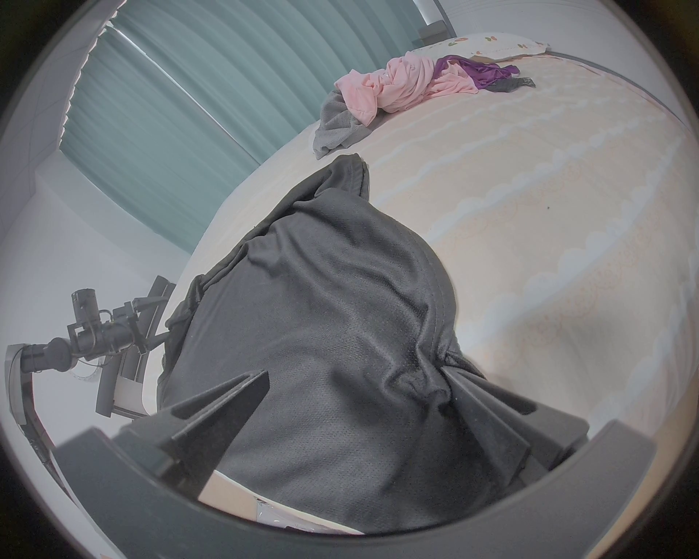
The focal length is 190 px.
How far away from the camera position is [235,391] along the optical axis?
2.53 inches

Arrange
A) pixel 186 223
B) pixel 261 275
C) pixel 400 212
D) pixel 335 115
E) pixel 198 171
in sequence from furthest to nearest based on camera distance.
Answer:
pixel 186 223, pixel 198 171, pixel 335 115, pixel 261 275, pixel 400 212

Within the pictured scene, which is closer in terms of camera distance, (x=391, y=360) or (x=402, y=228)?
(x=391, y=360)

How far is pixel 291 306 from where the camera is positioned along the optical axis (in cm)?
16.3

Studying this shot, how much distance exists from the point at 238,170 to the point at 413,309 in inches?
74.38

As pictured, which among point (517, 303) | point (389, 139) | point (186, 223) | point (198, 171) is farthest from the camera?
point (186, 223)

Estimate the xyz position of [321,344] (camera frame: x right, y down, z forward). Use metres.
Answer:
(-0.019, 0.043, 0.122)

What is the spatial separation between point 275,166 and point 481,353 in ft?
2.75

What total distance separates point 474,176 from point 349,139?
0.917ft

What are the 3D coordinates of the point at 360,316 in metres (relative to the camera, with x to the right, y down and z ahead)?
(0.007, 0.023, 0.119)

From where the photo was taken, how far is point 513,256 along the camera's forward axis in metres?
0.09

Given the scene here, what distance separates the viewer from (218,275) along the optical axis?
0.32m

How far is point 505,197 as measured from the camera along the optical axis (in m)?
0.11

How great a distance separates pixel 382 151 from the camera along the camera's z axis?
0.24 m

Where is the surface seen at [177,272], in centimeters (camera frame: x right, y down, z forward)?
(-216.6, -9.4, 186.3)

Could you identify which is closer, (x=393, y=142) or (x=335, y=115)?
(x=393, y=142)

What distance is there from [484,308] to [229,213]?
2.950ft

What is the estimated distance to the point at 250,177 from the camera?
1.00 meters

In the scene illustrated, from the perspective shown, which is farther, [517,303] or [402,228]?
[402,228]

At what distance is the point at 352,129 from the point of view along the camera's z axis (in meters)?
0.30

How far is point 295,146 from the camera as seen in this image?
686mm

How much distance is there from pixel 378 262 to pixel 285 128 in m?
1.63

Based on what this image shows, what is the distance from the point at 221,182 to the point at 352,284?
1.97 metres
